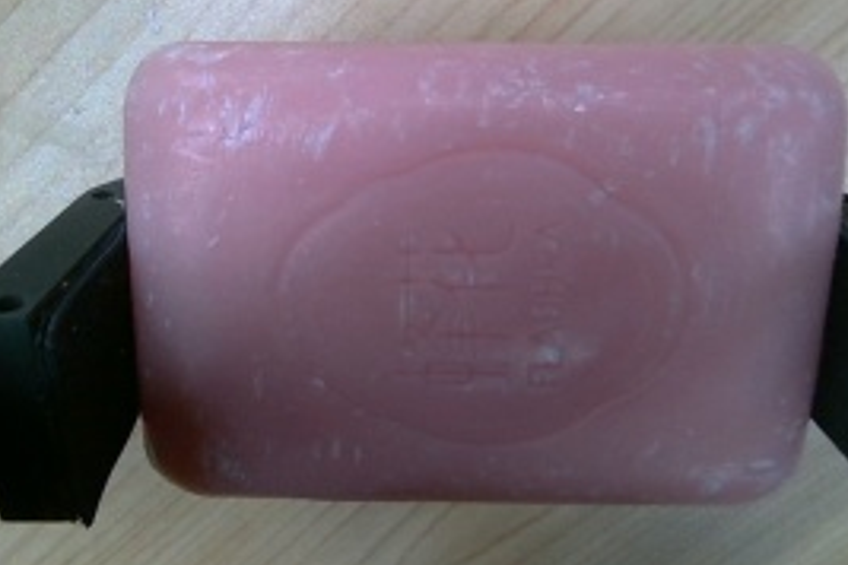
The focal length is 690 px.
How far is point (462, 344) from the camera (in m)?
0.069
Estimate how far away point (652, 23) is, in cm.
10.9
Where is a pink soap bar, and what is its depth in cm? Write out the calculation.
Position in the image: (484, 245)
Edges: (134, 272), (827, 272)
Span in the image = 827 - 134 = 693 px
Actual span ≈ 6.9 cm
Distance = focal length * actual span / span in the image = 690 * 6.9 / 693 = 6.9 cm
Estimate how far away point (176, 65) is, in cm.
6.7
